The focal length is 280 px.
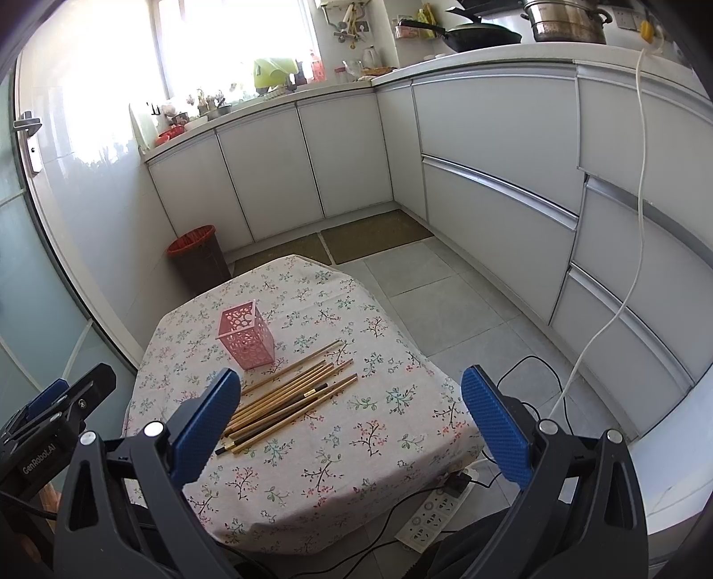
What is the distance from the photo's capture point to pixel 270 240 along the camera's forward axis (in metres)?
1.410

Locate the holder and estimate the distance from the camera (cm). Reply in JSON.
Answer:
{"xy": [246, 334], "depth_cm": 43.6}

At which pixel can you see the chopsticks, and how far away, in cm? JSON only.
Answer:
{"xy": [289, 393], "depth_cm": 42.0}

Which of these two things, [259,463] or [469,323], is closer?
[259,463]

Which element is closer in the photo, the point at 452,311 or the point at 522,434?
the point at 522,434

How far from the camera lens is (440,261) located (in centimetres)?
106.7

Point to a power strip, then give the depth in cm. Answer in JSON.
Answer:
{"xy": [435, 512], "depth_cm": 39.1}

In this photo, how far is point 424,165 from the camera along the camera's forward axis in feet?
3.242

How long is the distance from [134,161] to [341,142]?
1.010 m

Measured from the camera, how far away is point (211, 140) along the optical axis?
39.64 inches

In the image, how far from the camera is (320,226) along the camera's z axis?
4.753 feet

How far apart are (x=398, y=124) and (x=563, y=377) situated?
1145 mm

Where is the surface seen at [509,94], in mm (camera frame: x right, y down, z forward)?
(363, -464, 427)

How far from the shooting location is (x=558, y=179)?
42.2cm

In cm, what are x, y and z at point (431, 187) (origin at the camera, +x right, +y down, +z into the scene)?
(31.8, -43.2, 101.0)

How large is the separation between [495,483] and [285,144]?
4.775 feet

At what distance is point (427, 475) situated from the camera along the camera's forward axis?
0.352 metres

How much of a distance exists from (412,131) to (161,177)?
1.182 m

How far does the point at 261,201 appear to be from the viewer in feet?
4.153

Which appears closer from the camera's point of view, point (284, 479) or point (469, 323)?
point (284, 479)
